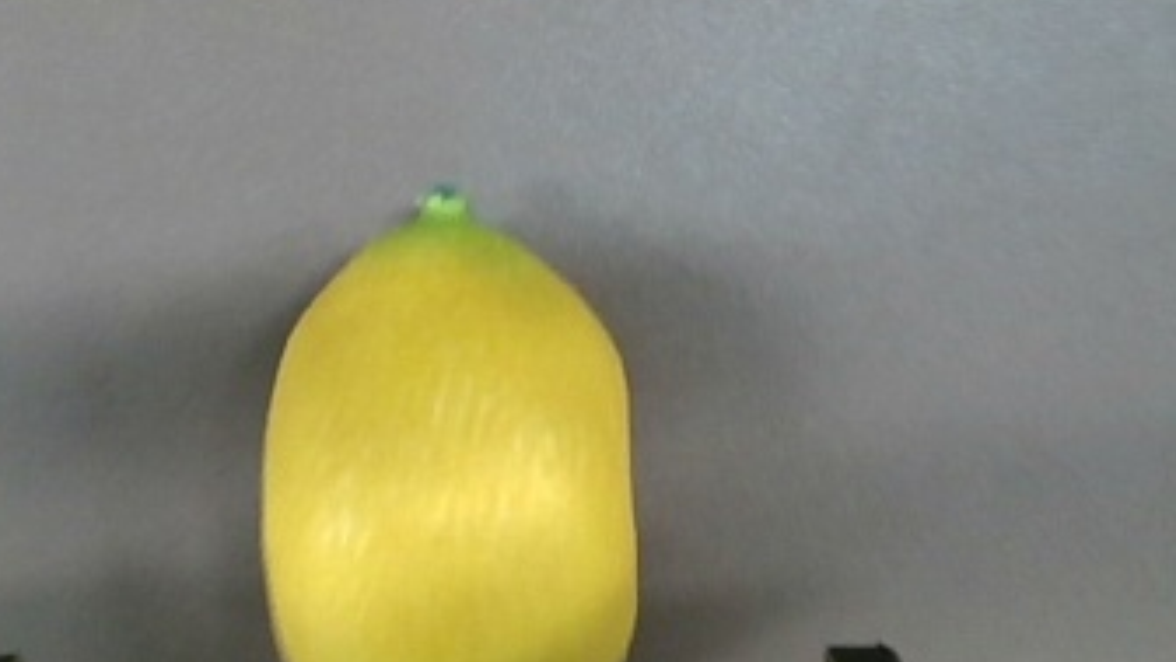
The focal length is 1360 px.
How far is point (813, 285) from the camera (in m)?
0.242
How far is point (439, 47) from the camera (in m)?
0.247
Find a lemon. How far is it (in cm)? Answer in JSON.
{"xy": [446, 488], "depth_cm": 19.9}
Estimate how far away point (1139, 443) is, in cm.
23.8
